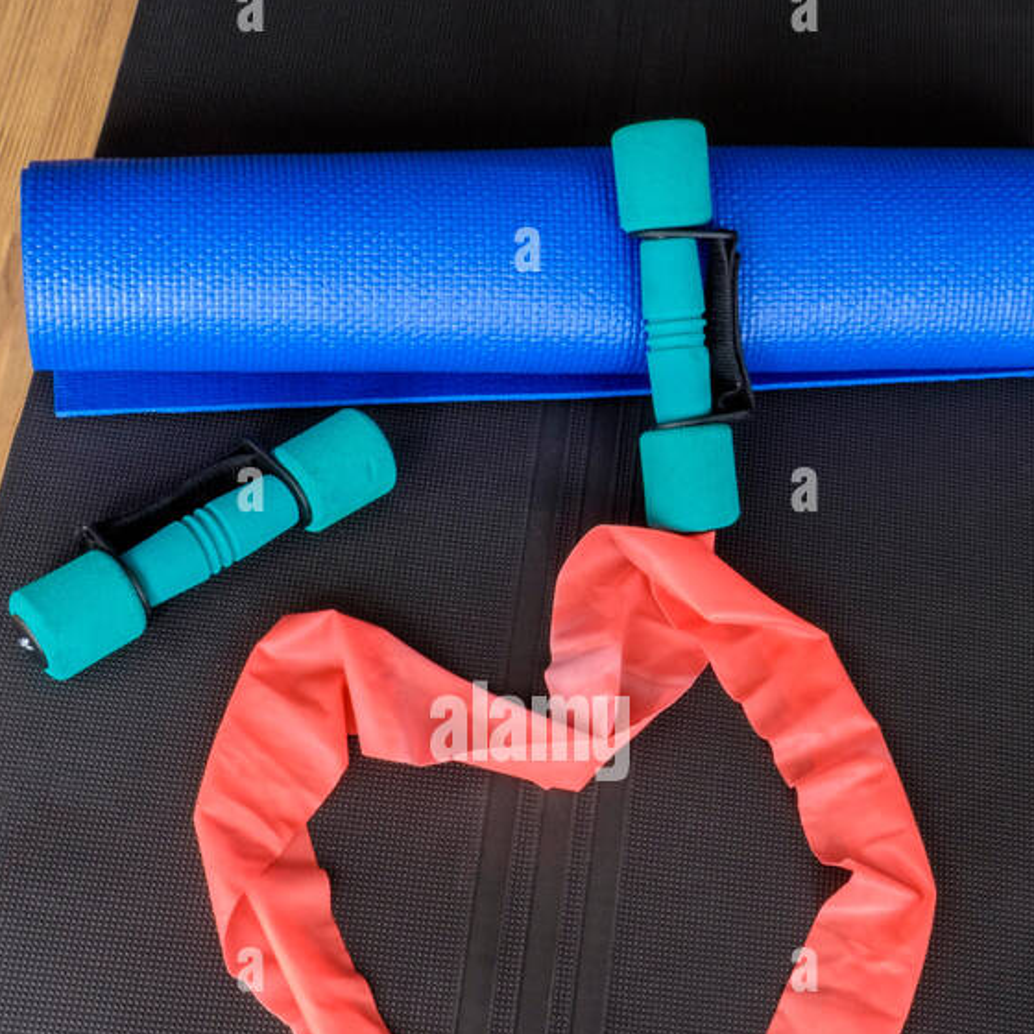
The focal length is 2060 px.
**Question:** From where this photo was taken, how far away is the red resistance band @ <809, 1031>, in centimetres? Just the number.
**Answer:** 98.5

**Question:** Let me know the depth of the rolled blue yoga mat @ <569, 272>. I need it in centimetres. Just the number.
**Answer:** 103.8

**Question:** What would the teal dumbbell @ <676, 324> measure tip to tip, in centimetres? Just the number.
**Answer:** 20.6

